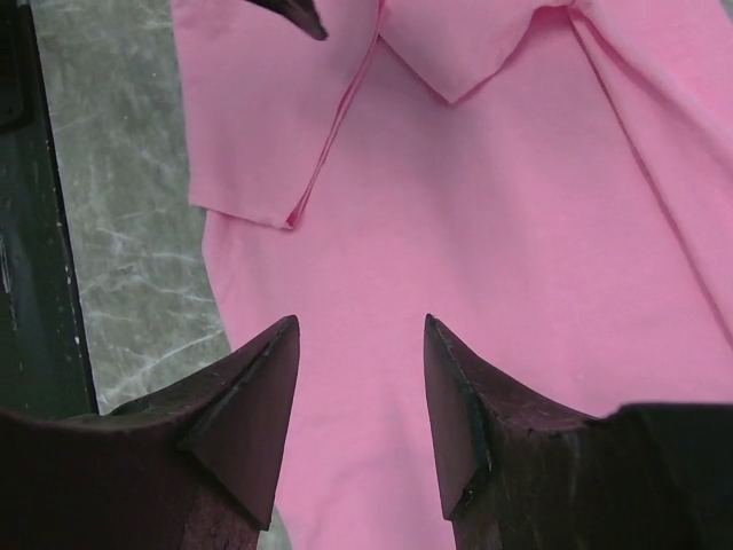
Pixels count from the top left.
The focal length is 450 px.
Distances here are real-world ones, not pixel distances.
[request] How far apart, point to point, are point (x=71, y=163) and point (x=225, y=431)? Reply in plain English.
[reply] From point (x=71, y=163) to point (x=225, y=431) it is 42.0 centimetres.
[request] Does the gap between the lens and point (x=687, y=474) exceed 2 centimetres? Write 1 for yes and 0 for no.
[reply] 1
[request] Say how far point (x=310, y=288) is from point (x=687, y=474). Reply in plain English.
[reply] The direct distance between point (x=310, y=288) and point (x=687, y=474) works out to 29.8 centimetres.
[request] Point (x=71, y=163) closer than 51 centimetres to the lens? Write 1 for yes and 0 for no.
[reply] 1
[request] Which one is more distant from the lens: point (x=225, y=431) or point (x=195, y=167)? Reply in plain English.
[reply] Between point (x=225, y=431) and point (x=195, y=167), the object deeper in the scene is point (x=195, y=167).
[request] Find the depth of point (x=218, y=287). Reply in plain English.
[reply] The distance from the camera to point (x=218, y=287) is 34.3 centimetres.
[request] Find out if point (x=190, y=47) is farther than 20 centimetres from the camera
Write 1 for yes and 0 for no.
[reply] 1
